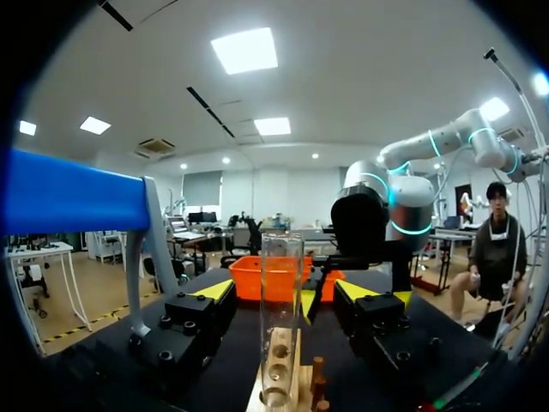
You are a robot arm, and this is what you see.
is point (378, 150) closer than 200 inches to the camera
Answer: yep
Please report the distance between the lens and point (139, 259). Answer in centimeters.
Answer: 20.6
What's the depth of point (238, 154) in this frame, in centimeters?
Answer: 415.1
